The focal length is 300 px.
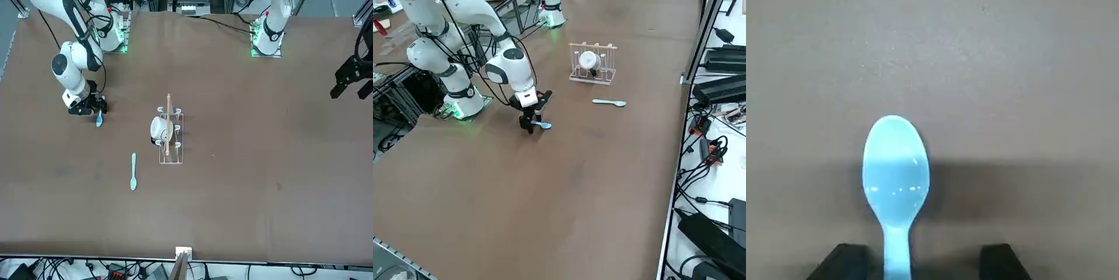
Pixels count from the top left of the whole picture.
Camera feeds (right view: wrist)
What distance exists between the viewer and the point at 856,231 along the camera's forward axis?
152mm

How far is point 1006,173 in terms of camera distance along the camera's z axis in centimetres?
14.6

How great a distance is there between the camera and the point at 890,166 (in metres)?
0.140

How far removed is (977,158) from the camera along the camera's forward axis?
14.6 cm

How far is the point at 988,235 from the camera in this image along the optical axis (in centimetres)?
14.9

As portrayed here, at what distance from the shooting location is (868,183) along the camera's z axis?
0.142 metres

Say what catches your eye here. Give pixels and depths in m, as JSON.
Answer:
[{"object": "blue spoon", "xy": [895, 171], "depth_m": 0.140}]

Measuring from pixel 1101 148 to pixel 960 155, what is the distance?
0.228 ft

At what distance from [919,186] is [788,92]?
0.259ft

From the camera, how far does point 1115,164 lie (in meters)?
0.143

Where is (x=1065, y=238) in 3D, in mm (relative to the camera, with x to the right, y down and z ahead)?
(69, 51, 147)

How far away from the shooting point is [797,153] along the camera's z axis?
15.0 centimetres

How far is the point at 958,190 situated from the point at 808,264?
0.291 feet

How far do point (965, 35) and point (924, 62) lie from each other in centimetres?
2.3

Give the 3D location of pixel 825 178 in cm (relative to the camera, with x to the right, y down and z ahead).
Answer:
(-5.4, 1.9, 15.1)
